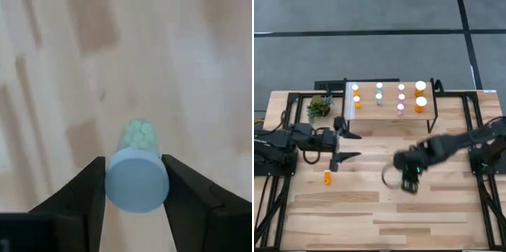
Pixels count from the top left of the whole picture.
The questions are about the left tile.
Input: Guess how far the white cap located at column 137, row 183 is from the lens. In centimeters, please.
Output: 8.8 centimeters
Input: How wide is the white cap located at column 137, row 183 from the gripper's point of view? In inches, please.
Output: 1.0 inches
